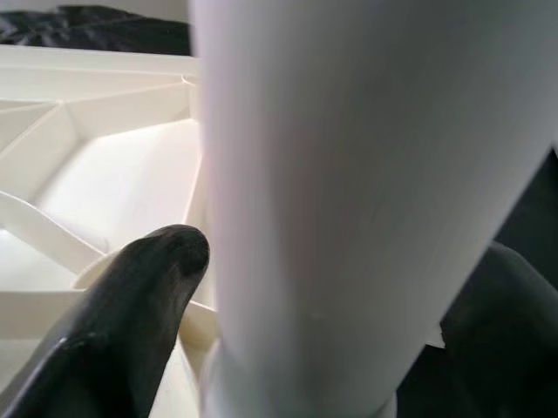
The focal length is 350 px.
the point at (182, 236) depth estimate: 8.0 cm
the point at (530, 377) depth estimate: 5.9 cm
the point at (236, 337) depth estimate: 7.0 cm
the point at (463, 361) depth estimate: 6.8 cm
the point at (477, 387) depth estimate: 6.5 cm
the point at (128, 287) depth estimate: 6.1 cm
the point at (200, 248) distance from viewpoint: 8.2 cm
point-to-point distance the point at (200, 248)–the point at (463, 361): 5.9 cm
